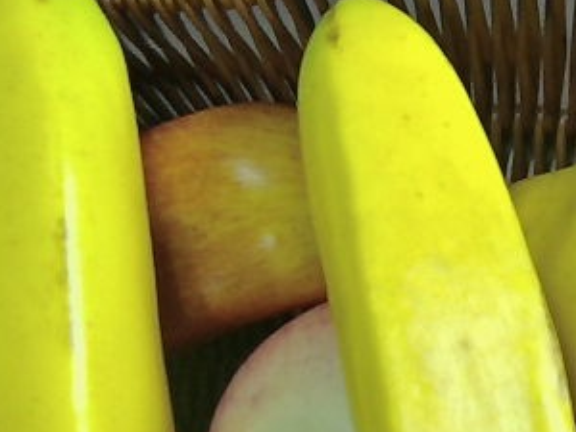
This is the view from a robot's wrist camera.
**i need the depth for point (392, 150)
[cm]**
I'd say 16 centimetres.

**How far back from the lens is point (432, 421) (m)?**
Close to 0.14 metres.

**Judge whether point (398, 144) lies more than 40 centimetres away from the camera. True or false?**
False

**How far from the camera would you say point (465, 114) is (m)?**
It's 0.17 metres away.

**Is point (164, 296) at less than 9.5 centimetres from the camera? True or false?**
False

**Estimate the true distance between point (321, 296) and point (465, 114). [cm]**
Looks like 6 centimetres.

